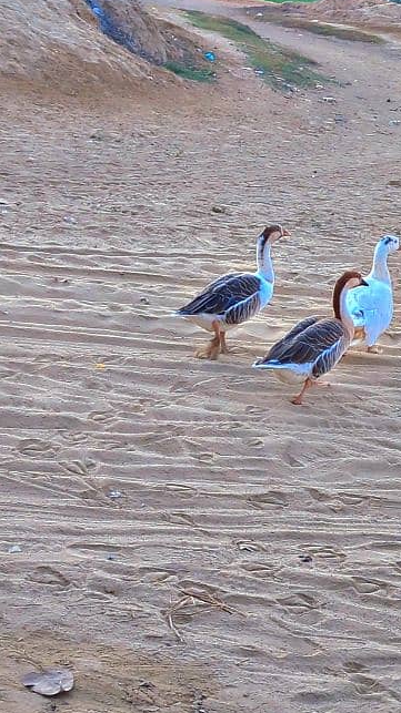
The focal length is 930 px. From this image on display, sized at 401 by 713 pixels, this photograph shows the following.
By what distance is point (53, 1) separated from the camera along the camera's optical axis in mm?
20430

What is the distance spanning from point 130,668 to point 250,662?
0.52m

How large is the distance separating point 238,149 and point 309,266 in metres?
6.86

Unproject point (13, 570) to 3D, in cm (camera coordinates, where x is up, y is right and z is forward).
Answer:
(-102, -89, 440)

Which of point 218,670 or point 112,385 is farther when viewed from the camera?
point 112,385

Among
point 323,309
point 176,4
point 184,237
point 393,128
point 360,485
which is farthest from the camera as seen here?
point 176,4

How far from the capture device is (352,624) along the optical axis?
4.21 m

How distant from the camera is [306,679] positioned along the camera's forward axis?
3.87 meters

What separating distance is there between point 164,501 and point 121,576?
73 cm

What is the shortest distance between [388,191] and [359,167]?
182 cm

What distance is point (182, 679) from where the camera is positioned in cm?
383

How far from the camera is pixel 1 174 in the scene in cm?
1170

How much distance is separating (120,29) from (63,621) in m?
20.1

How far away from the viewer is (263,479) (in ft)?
17.7

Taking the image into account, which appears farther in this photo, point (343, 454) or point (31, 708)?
point (343, 454)

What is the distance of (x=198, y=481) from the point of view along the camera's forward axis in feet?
17.4

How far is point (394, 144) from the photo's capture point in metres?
17.4

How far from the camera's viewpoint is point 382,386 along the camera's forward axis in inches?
263

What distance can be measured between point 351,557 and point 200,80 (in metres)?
18.0

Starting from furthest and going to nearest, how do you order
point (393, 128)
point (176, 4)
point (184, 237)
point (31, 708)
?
point (176, 4) → point (393, 128) → point (184, 237) → point (31, 708)

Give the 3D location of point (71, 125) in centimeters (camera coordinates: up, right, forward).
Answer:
(382, -213, 1547)

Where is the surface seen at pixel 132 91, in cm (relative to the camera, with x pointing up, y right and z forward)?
(527, -134, 1857)
